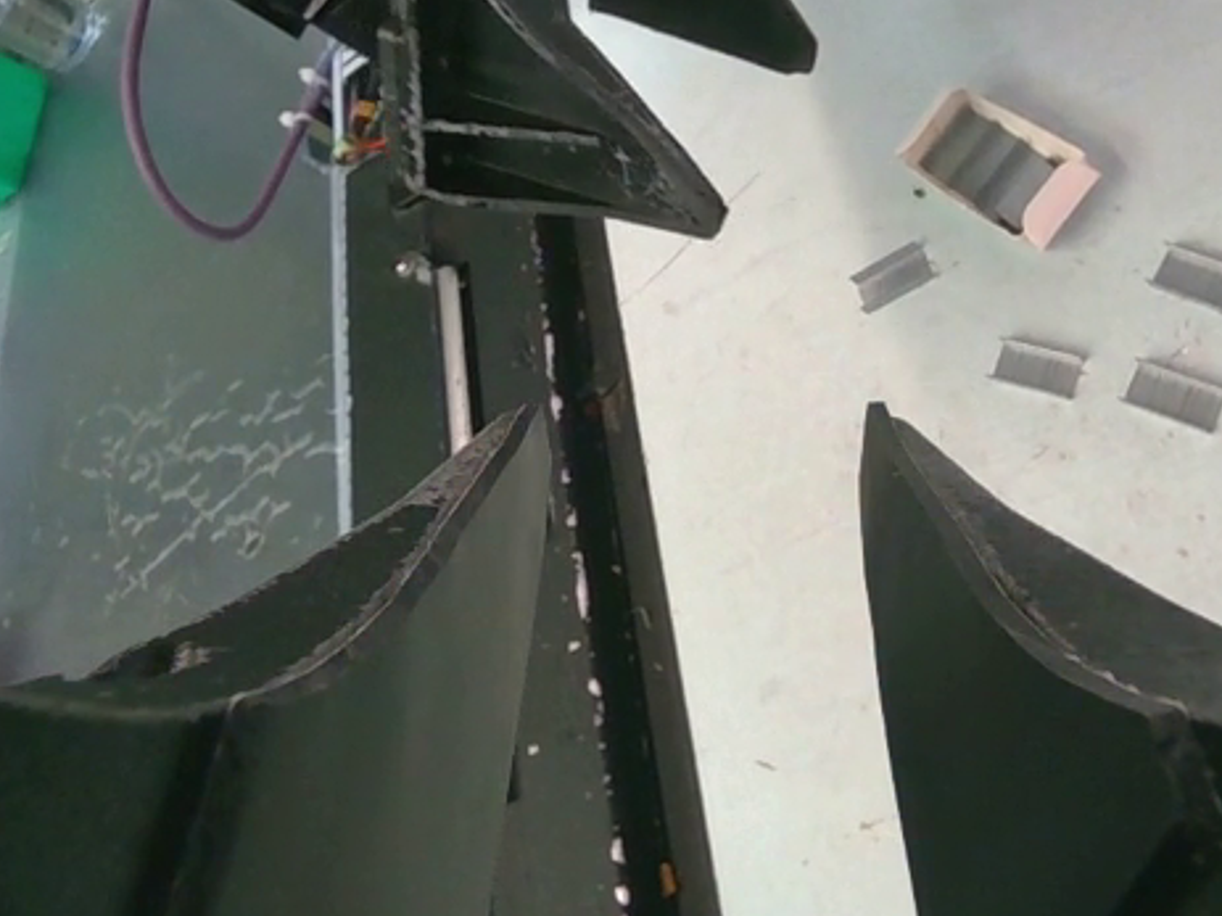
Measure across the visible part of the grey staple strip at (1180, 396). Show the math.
Physical size: about 2.4 cm
Endpoints: (1133, 379), (1220, 411)
Apparent size = sqrt((1220 - 1133)^2 + (411 - 379)^2) = 93 px
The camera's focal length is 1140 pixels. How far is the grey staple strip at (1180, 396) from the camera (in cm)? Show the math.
Distance from the camera = focal length * physical size / apparent size = 1140 * 2.4 / 93 = 29.4 cm
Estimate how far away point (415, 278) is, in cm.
52.9
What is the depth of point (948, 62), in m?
0.404
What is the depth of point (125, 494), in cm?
61.1
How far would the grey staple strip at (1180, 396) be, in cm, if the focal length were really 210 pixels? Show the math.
Distance from the camera = focal length * physical size / apparent size = 210 * 2.4 / 93 = 5.4 cm
